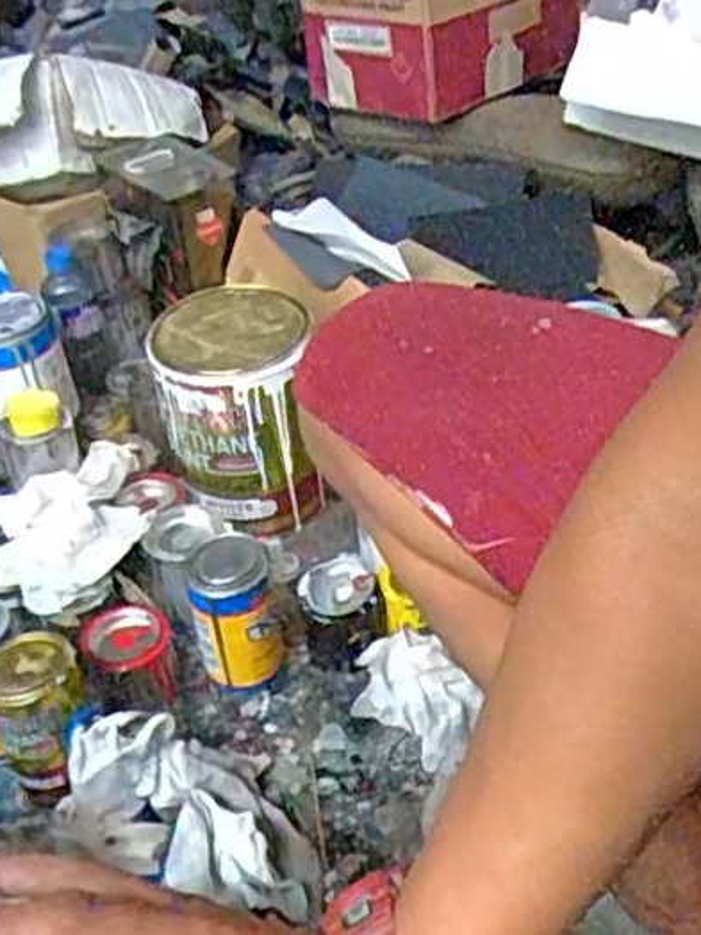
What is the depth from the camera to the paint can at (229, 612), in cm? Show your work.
Opposite edges: (222, 534), (250, 689)
True span across the view ≈ 13.9 cm
Span in pixels = √((250 - 222)² + (689 - 534)²) = 158 px
Focal length ≈ 1030 px
Depth = focal length · true span / span in pixels = 1030 · 13.9 / 158 = 90.6 cm
